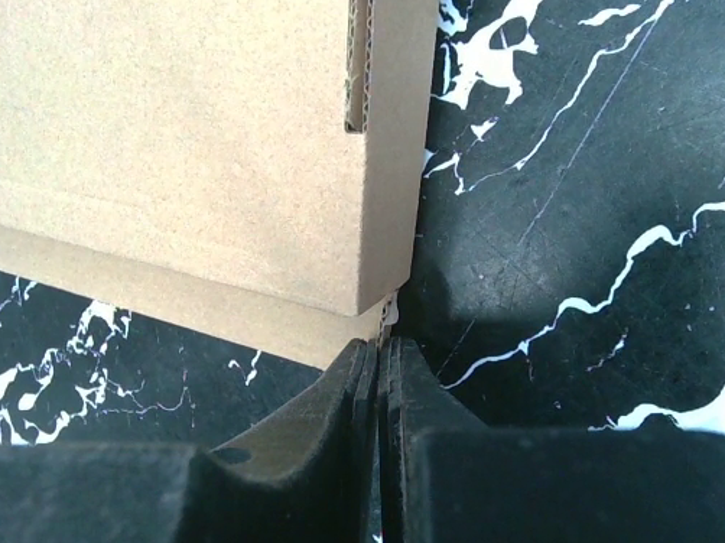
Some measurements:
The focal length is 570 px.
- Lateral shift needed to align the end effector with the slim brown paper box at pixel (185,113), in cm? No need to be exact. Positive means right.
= -4
